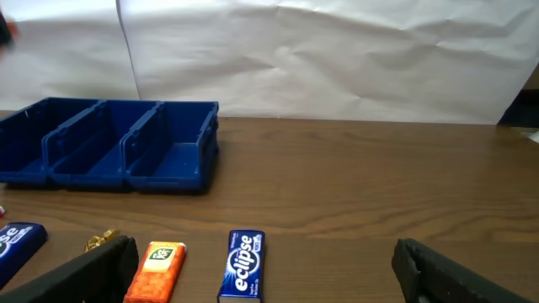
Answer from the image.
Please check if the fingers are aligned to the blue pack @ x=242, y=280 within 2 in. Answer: nope
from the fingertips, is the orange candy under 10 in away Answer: yep
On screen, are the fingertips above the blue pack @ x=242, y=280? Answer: Yep.
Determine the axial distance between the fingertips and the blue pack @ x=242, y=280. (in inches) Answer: 3.4 in or so.
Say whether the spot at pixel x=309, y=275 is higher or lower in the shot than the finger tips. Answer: In the shot, the spot at pixel x=309, y=275 appears lower than the finger tips.
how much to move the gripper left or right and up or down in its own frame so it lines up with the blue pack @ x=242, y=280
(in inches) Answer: You'd move 1.0 in left and 5.4 in down.
